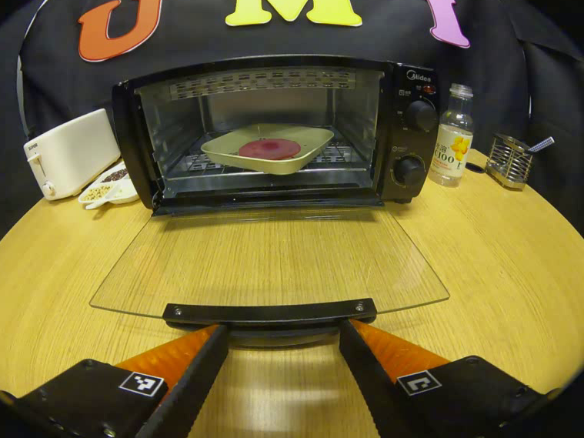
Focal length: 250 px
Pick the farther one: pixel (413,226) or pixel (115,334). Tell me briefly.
Pixel (413,226), I'd say.
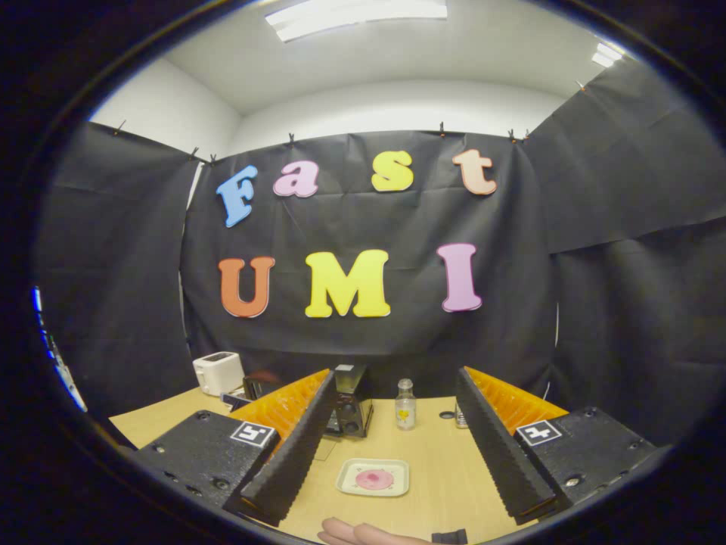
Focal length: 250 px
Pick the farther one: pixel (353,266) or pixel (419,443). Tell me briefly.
Pixel (353,266), I'd say.
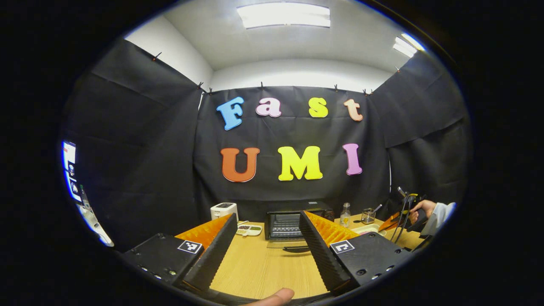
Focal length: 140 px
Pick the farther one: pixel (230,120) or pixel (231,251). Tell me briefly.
Pixel (230,120), I'd say.
